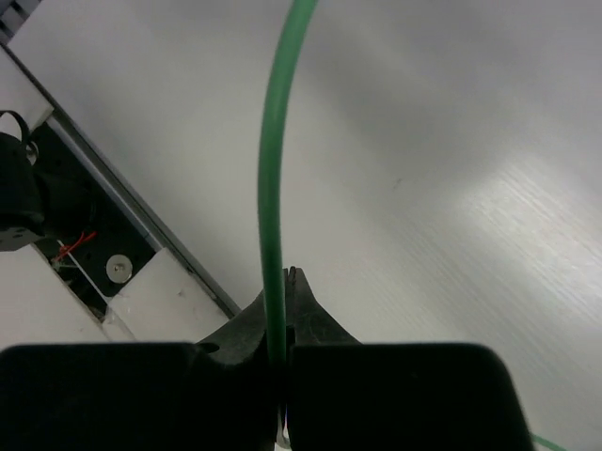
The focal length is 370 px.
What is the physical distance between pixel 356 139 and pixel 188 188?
171mm

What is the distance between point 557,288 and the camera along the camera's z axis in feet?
0.99

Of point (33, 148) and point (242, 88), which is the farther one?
point (33, 148)

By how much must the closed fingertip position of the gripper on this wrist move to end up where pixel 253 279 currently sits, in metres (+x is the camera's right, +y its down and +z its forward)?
(-0.042, 0.030, 0.205)

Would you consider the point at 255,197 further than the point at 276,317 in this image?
Yes

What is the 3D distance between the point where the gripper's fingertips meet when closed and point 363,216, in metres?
0.20

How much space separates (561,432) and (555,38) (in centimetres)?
32.5

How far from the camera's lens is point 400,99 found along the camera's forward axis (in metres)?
0.33

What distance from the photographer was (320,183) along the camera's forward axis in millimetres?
344

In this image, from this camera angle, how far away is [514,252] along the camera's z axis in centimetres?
30.9

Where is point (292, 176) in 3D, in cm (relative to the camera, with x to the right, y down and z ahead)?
(-1.0, -4.9, 35.0)

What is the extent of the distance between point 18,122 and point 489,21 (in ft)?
1.60

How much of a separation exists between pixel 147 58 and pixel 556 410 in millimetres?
498

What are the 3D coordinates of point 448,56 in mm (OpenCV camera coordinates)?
(128, -151, 324)

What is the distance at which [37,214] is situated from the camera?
11.49 inches

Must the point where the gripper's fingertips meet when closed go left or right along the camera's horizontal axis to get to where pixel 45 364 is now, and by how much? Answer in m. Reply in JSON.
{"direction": "left", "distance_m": 0.018}

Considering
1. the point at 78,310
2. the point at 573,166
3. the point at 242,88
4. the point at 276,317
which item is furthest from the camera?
the point at 78,310

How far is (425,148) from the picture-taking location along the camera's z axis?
326 millimetres

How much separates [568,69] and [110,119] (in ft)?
1.42

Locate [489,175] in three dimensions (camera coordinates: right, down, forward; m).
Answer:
(0.159, -0.045, 0.315)

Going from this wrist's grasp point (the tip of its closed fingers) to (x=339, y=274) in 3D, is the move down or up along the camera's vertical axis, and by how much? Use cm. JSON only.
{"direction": "down", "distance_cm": 2.3}

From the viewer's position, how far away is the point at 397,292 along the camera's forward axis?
1.074ft

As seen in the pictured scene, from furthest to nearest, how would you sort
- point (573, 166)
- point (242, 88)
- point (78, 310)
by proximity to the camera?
1. point (78, 310)
2. point (242, 88)
3. point (573, 166)

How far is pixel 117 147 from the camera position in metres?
0.39

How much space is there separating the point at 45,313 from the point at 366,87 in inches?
16.02

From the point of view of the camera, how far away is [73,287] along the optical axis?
1.316 feet
